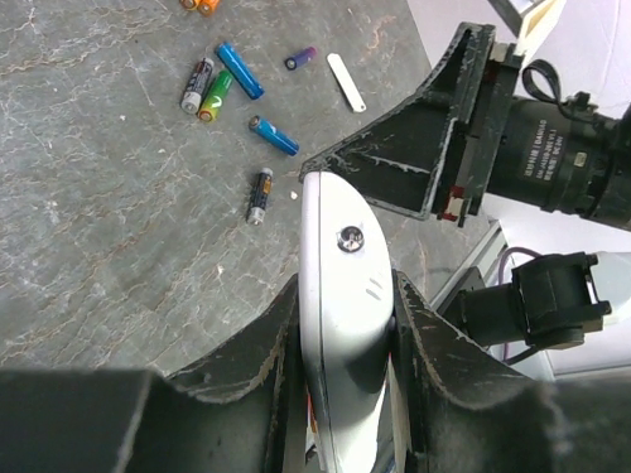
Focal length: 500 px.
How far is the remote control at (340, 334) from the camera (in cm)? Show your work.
Real span ≈ 1.8 cm
Edges: (300, 334), (388, 334)
Apparent span = 388 - 300 = 88 px
Depth = focal length * real span / apparent span = 500 * 1.8 / 88 = 10.2 cm
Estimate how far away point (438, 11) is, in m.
0.765
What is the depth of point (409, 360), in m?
0.093
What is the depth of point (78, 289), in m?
0.213
